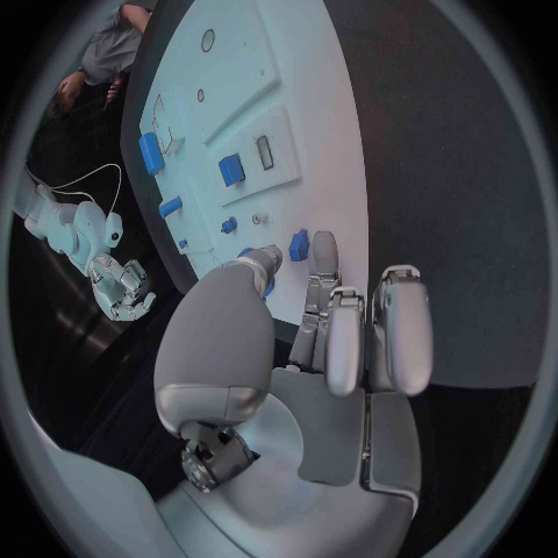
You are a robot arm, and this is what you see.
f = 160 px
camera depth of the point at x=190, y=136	6.2 inches
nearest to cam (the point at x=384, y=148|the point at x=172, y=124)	the point at x=384, y=148
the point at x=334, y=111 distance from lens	3.3 inches
